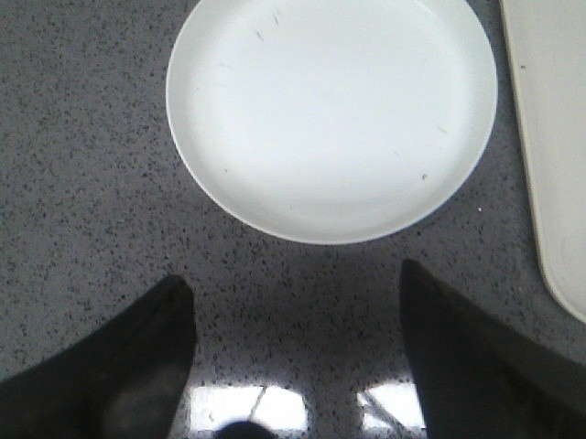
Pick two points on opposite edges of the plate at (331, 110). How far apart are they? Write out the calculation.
Actual size ≈ 17.3 cm
Edges: (168, 122), (493, 122)
Apparent size = 493 - 168 = 325 px
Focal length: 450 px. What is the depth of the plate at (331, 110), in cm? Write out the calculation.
Depth = focal length × actual size / apparent size = 450 × 17.3 / 325 = 24.0 cm
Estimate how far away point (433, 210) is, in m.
0.245
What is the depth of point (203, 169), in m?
0.248
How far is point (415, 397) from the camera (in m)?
0.221
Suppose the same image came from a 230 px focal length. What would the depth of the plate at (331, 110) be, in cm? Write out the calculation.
Depth = focal length × actual size / apparent size = 230 × 17.3 / 325 = 12.2 cm
